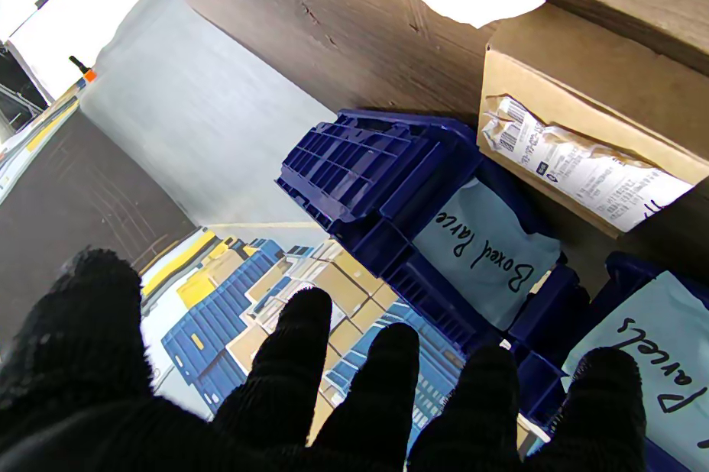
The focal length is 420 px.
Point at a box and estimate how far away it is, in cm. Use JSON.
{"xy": [645, 123], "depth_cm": 16.2}
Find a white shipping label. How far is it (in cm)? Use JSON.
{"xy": [615, 184], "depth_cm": 20.6}
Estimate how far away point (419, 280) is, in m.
0.34
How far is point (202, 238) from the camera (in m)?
0.73
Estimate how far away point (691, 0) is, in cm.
14.4
